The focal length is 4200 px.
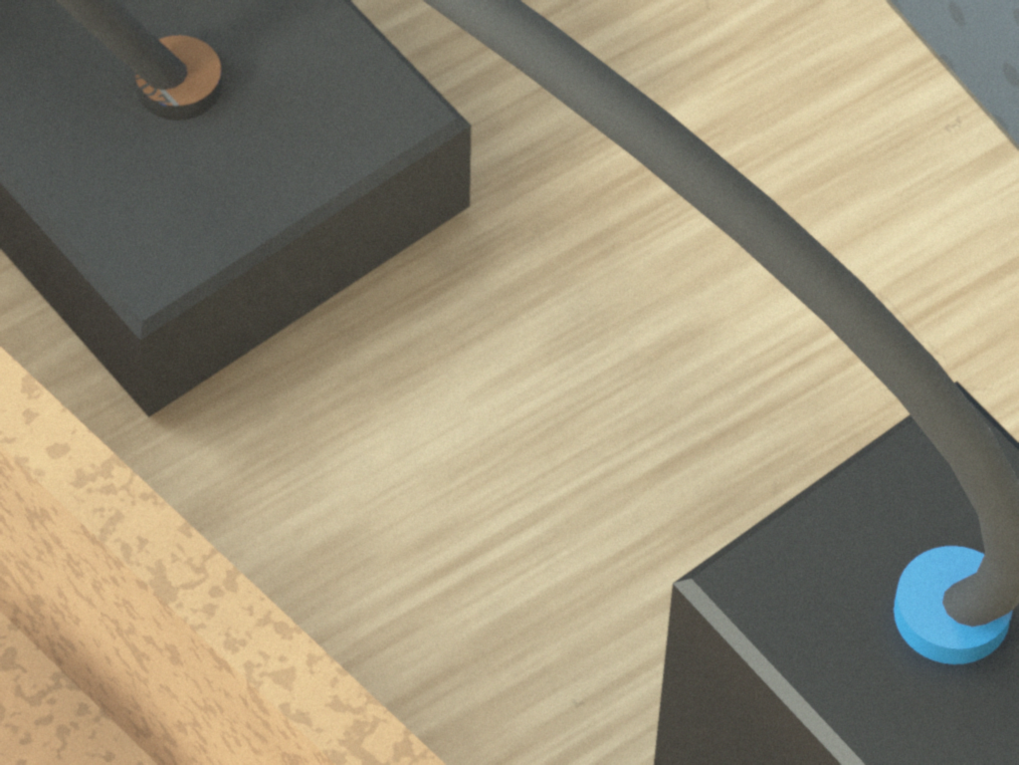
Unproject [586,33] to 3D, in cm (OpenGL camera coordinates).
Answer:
(1.6, 7.1, -85.6)

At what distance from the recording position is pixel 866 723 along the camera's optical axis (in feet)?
2.10

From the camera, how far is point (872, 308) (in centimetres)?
58.7

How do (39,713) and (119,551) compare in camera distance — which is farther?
(39,713)

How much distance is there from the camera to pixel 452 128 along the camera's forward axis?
0.81m

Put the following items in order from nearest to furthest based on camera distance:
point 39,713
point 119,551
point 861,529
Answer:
point 861,529, point 119,551, point 39,713

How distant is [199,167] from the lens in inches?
31.44

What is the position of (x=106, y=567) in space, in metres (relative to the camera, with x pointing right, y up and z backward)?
(-0.068, -0.031, -0.713)

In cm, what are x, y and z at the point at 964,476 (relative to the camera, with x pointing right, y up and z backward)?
(6.6, -1.4, -60.5)

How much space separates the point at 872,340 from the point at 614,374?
8.96 inches

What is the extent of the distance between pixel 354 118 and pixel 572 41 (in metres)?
0.23

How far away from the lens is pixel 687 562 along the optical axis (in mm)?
792

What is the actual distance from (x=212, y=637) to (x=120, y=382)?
120 millimetres

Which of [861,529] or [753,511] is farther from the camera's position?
[753,511]

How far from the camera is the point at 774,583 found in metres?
0.65

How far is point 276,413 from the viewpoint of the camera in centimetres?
80.8

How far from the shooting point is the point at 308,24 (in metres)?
0.82

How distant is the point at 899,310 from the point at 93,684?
17.7cm

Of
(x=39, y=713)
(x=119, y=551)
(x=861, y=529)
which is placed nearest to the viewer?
(x=861, y=529)

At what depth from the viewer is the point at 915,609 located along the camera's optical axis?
64.4cm

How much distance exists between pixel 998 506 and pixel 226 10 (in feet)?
0.85

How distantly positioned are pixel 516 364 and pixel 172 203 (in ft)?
0.24
